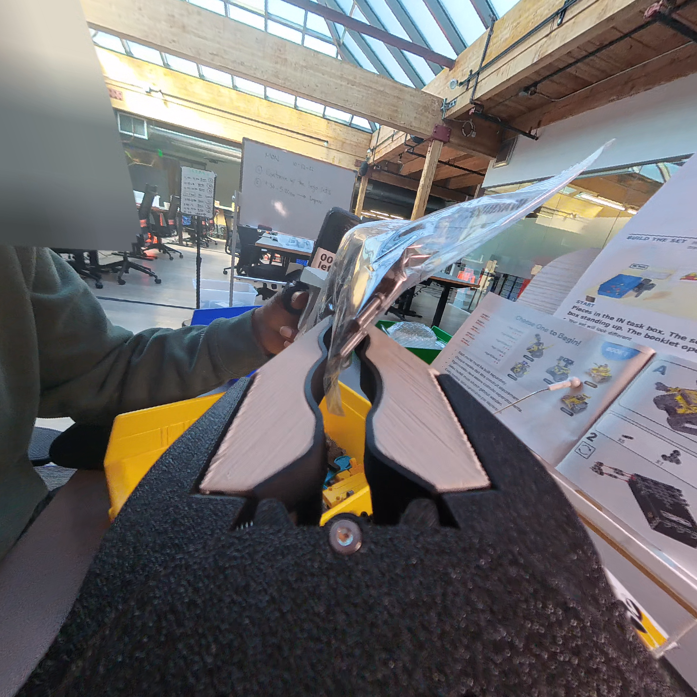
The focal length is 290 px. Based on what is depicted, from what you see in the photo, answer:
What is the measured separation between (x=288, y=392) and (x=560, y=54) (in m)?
4.823

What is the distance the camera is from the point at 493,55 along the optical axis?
3957mm

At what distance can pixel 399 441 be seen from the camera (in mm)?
74

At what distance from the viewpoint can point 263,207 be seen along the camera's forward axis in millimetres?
2321

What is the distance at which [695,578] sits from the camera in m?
0.178

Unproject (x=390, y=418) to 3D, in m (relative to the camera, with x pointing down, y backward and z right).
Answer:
(0.019, -0.080, 0.012)

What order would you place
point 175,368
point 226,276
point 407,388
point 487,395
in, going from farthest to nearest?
point 226,276
point 175,368
point 487,395
point 407,388

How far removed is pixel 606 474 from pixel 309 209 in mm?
2579

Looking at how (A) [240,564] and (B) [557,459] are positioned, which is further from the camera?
(B) [557,459]

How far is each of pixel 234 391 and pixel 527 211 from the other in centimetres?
11.6

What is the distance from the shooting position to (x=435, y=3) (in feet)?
14.646

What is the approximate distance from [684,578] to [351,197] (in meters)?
2.719

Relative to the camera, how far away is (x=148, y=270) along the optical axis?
3547 mm

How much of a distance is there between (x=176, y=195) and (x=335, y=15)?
3.499 meters

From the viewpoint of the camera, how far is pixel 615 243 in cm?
30.1

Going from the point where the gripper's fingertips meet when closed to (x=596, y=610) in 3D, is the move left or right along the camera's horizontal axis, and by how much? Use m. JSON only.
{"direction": "right", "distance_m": 0.039}

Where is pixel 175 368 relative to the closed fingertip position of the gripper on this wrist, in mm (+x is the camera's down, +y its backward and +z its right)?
(39, -209, -214)

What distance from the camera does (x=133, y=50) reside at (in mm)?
4960

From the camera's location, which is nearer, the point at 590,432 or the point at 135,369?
the point at 590,432

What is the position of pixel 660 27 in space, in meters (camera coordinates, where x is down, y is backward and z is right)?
(-3.131, -2.854, 3.042)

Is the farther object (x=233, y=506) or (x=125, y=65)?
(x=125, y=65)

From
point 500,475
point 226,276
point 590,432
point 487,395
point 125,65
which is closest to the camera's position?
point 500,475

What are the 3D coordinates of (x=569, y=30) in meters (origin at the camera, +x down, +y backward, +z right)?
(-3.153, -2.901, 2.195)

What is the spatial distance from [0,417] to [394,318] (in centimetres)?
401.2

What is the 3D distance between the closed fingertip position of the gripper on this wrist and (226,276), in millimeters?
4803

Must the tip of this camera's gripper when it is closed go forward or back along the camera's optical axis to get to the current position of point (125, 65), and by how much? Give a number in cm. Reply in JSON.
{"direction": "forward", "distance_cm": 483.6}

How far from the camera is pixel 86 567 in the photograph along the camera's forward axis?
26.2 cm
